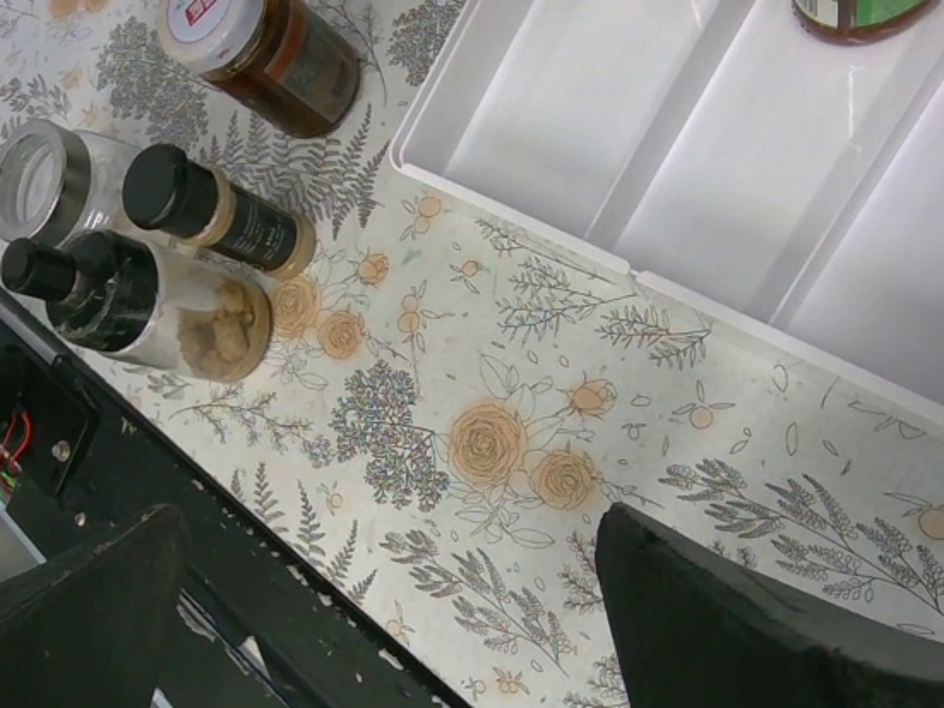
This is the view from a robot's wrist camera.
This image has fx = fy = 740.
**Question:** What's the distance from the claw tips to the white tray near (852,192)?
**Answer:** Approx. 22.5 centimeters.

**Question:** Estimate the distance from the camera to the black-capped spice jar near (185,204).
**Answer:** Approx. 33.9 centimeters.

**Question:** I need to line up with the black-capped spice jar near (185,204). How far sideways?
**Answer:** Left 9.4 centimeters.

